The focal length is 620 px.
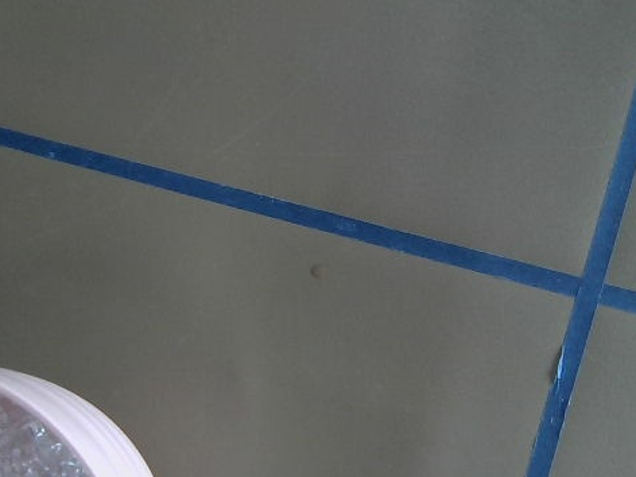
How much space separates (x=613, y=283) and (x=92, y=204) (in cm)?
27.0

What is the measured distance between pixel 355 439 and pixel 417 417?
33 mm

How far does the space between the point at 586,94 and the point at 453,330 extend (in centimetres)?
13.0

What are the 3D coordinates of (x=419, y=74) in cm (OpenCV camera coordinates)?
(5.1, -8.1, 31.3)

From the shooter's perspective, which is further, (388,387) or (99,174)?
(99,174)

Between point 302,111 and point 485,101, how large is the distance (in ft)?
0.301

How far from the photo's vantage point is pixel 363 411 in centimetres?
30.7

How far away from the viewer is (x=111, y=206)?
34.1 cm

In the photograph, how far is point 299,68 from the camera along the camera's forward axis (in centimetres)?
32.5

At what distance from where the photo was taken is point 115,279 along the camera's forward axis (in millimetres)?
338

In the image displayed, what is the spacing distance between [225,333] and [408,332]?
9.5 centimetres

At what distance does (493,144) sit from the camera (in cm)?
30.3

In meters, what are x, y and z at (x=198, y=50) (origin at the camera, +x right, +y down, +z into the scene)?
(-0.063, -0.099, 0.336)

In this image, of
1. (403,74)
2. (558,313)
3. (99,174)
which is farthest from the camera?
(99,174)

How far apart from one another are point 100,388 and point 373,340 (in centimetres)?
15.0

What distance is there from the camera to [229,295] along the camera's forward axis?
325mm

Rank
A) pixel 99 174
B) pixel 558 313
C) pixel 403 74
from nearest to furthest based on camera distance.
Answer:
pixel 558 313
pixel 403 74
pixel 99 174

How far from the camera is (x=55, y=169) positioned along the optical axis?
1.144ft

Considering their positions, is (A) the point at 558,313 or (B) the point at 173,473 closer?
(A) the point at 558,313

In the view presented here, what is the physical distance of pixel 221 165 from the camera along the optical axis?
1.082 feet

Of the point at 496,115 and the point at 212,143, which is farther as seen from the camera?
the point at 212,143

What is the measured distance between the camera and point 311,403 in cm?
31.2

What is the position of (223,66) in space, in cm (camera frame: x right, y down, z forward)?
(-5.0, -9.0, 33.3)
